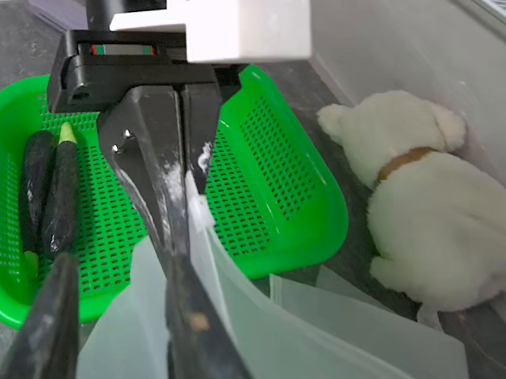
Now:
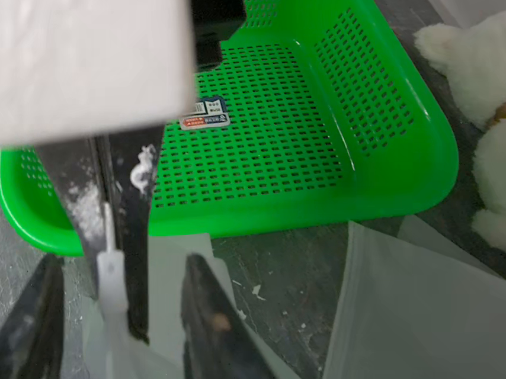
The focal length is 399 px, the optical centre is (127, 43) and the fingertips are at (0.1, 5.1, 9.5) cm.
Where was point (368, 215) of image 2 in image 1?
[286, 268]
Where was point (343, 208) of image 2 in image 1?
[270, 265]
